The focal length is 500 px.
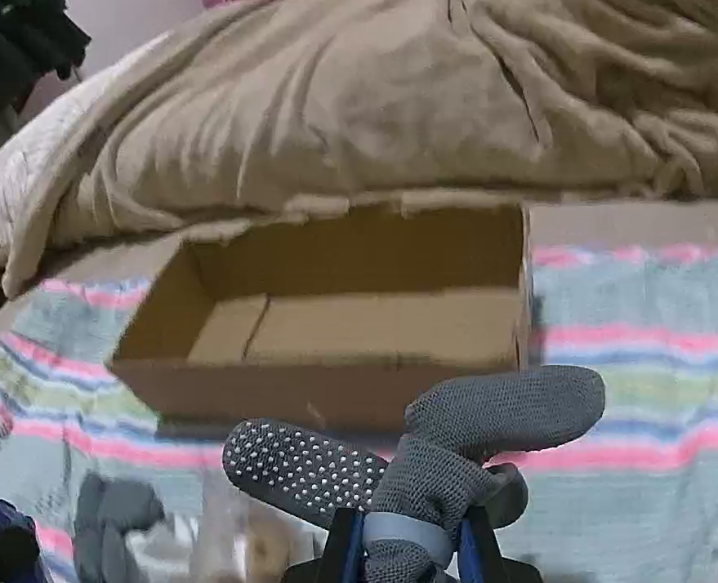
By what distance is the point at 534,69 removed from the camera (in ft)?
1.369

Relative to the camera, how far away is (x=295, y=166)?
535 millimetres

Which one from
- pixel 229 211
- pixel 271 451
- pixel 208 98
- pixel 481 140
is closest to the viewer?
pixel 271 451

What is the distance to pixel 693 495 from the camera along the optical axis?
18.5cm

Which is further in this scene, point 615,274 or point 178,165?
point 178,165

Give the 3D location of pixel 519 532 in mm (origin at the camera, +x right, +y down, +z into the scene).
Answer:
(74, 110, 204)

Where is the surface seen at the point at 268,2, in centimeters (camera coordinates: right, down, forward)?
(-15.8, -48.7, 73.0)

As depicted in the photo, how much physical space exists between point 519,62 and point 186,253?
337 mm

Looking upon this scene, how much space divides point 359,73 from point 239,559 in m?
0.453

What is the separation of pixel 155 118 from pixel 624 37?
539 millimetres

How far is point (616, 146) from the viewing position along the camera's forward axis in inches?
16.31

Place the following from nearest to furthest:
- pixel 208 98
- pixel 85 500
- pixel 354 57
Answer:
pixel 85 500 < pixel 354 57 < pixel 208 98

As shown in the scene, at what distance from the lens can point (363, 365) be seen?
0.728ft

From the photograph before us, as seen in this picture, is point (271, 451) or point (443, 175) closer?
point (271, 451)

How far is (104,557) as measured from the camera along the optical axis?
20.2cm

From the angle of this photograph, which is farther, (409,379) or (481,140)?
(481,140)

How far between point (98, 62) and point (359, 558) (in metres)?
2.554

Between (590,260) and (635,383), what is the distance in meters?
0.112

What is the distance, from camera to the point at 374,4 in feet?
2.010

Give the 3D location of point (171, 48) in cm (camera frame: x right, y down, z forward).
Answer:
(-28.3, -37.6, 66.2)

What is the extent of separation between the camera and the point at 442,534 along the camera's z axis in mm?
104

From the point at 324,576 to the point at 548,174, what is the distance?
0.446m

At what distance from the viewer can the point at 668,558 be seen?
0.543 feet
